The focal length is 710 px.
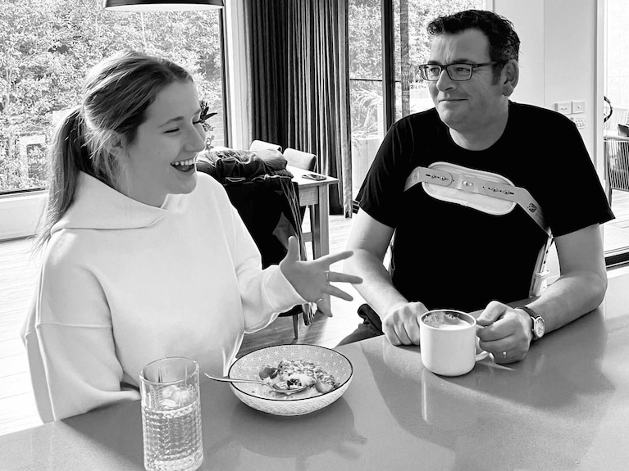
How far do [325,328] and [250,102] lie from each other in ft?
12.2

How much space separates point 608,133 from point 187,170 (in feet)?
14.6

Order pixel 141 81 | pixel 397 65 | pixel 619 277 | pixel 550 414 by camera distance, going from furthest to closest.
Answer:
1. pixel 397 65
2. pixel 619 277
3. pixel 141 81
4. pixel 550 414

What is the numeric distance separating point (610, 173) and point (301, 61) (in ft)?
9.56

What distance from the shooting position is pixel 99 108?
1360 mm

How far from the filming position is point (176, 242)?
1448mm

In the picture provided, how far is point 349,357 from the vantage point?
1.35 m

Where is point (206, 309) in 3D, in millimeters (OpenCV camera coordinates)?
(-222, 151, 1449)

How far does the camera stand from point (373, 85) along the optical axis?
6070 millimetres

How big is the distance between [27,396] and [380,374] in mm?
2218

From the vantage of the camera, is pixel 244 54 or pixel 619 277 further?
pixel 244 54

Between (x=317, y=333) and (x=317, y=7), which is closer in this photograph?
(x=317, y=333)

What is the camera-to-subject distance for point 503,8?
3.87 meters

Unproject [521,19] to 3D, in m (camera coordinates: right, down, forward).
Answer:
(1.11, -1.16, 3.82)

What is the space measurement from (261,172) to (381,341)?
208 cm

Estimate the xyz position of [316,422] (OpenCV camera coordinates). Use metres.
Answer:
(0.00, 0.29, 1.10)

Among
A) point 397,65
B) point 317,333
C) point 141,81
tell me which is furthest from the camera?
point 397,65

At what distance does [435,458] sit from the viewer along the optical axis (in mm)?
986

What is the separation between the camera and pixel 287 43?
6.87m

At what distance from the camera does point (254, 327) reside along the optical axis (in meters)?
1.58

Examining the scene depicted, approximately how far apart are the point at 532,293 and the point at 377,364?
718 millimetres

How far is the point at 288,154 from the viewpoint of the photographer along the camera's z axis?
15.3 feet

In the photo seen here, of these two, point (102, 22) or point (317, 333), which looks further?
point (102, 22)
